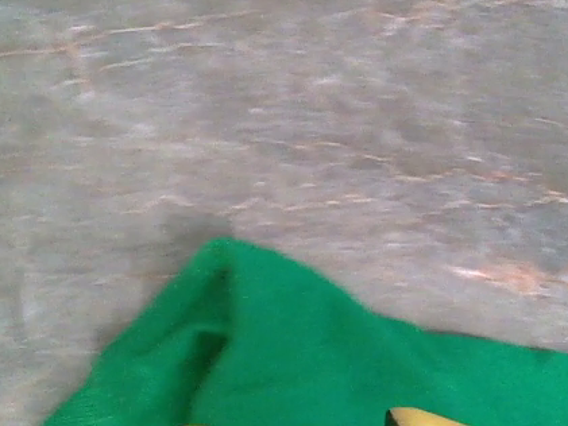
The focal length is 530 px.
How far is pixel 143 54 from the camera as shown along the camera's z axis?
0.16 metres

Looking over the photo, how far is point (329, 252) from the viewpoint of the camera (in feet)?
0.55

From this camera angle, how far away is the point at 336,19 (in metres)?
0.17

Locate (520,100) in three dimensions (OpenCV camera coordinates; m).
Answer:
(0.081, -0.039, 0.183)

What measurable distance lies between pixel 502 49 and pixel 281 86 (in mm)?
79

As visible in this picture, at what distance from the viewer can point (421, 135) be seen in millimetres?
175

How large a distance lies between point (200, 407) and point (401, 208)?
87mm

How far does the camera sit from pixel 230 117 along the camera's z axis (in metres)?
0.16

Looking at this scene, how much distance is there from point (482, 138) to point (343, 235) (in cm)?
5.9

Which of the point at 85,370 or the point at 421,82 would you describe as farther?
the point at 421,82

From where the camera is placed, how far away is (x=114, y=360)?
0.492ft

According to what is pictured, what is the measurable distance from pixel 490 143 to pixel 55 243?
0.465 ft

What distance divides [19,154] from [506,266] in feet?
0.52

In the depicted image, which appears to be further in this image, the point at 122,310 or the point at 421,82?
the point at 421,82

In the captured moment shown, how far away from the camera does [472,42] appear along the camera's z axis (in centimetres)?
18.1

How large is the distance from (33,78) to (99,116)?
2.1 cm

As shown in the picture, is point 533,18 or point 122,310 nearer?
point 122,310

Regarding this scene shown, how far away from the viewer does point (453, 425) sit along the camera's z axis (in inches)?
3.06

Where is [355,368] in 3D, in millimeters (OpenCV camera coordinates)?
(21, 46, 153)

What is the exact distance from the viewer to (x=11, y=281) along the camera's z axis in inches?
5.90

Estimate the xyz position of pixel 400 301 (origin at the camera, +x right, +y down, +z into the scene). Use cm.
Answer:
(3.8, 2.9, 17.0)
